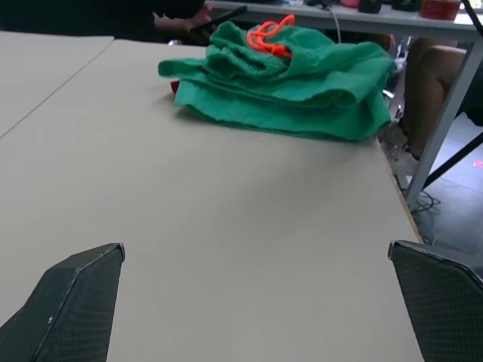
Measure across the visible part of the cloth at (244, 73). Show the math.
Real span ≈ 25.3 cm
Edges: (162, 62), (381, 92)
Apparent span = √((381 − 162)² + (92 − 62)²) = 221 px
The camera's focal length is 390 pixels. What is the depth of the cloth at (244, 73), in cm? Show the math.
Distance from the camera = focal length × real span / apparent span = 390 × 25.3 / 221 = 44.6 cm
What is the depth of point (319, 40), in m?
0.49
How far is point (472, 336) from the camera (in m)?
0.07
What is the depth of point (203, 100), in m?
0.44
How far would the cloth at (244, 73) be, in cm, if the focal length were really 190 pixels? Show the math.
Distance from the camera = focal length × real span / apparent span = 190 × 25.3 / 221 = 21.8 cm
